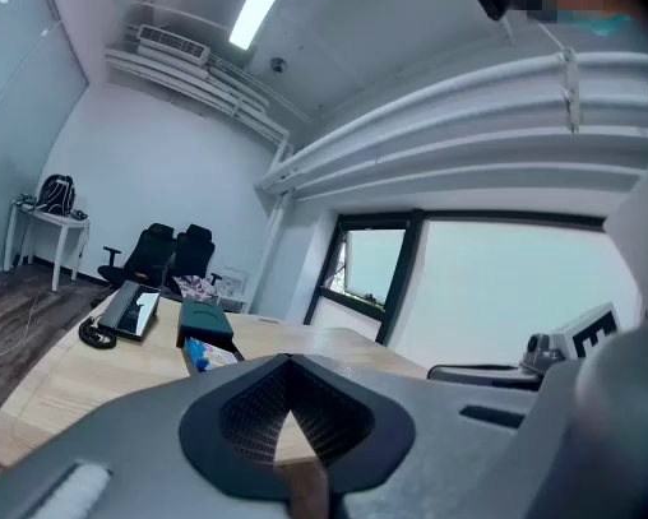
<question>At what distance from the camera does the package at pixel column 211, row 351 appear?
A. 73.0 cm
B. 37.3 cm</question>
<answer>B</answer>
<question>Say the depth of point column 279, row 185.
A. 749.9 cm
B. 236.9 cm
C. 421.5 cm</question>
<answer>B</answer>
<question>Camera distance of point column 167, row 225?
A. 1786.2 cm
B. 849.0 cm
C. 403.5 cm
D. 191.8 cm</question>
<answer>D</answer>
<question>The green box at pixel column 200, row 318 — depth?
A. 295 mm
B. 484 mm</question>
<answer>B</answer>
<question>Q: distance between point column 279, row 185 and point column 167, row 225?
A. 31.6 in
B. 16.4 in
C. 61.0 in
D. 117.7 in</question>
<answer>C</answer>
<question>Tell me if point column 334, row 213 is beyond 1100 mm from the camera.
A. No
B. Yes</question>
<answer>B</answer>
